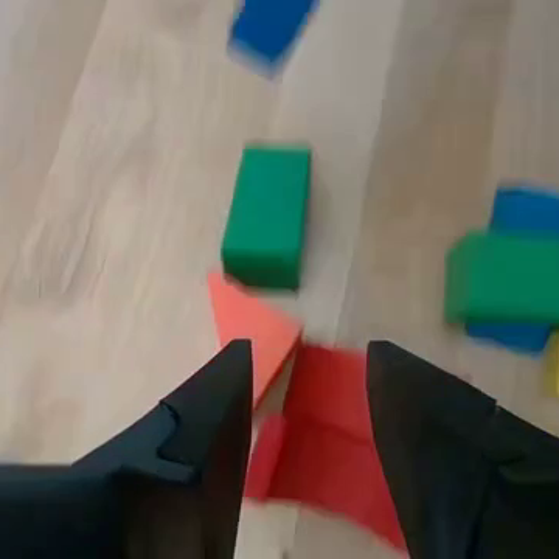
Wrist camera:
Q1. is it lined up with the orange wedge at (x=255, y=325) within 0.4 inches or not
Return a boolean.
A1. false

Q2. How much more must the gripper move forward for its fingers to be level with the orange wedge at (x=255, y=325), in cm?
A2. approximately 6.3 centimeters

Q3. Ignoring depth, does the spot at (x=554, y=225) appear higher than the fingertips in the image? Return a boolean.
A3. true

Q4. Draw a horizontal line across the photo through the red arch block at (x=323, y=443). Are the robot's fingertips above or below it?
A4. above

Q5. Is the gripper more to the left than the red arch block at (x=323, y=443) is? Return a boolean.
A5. true

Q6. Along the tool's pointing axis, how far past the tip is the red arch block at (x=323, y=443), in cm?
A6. approximately 5.6 centimeters

